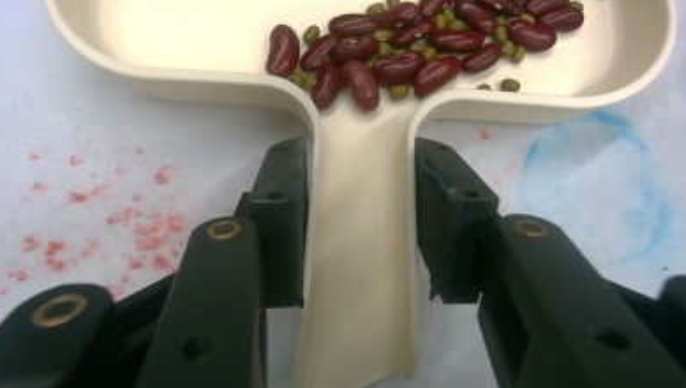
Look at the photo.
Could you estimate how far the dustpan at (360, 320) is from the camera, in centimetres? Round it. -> 9 centimetres
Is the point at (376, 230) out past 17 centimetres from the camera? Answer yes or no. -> No
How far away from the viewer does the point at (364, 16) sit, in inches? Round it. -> 4 inches
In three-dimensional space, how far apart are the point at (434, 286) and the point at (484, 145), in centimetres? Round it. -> 6 centimetres
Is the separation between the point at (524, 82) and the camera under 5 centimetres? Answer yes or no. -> No
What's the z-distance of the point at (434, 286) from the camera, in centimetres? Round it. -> 8 centimetres
